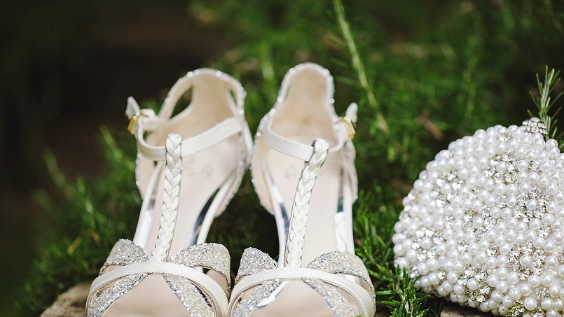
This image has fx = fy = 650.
Which of the spot at column 383, row 199 and the white high heel sandal located at column 305, row 229 is at the front, depth-wise?
=> Going with the white high heel sandal located at column 305, row 229.
Which of the pearl beaded clutch bag and the spot at column 323, row 236 is at the front, depth-wise?
=> Going with the pearl beaded clutch bag.
How far from the camera would you say the shoe ankle strap located at column 188, row 144 is?
=> It's roughly 43 cm from the lens.
depth from camera for the spot at column 457, row 216
=> I'd say 40 cm.
What's the depth of the spot at column 553, row 217 in this frame?
=> Its depth is about 37 cm.
Between the shoe ankle strap located at column 188, row 144 and the white high heel sandal located at column 305, row 229, what's the distance?
=> Looks like 10 cm.
If you stretched a string from the spot at column 323, row 236 straight to the pearl beaded clutch bag located at column 506, row 227, how long would it be?
=> 13 cm or so.
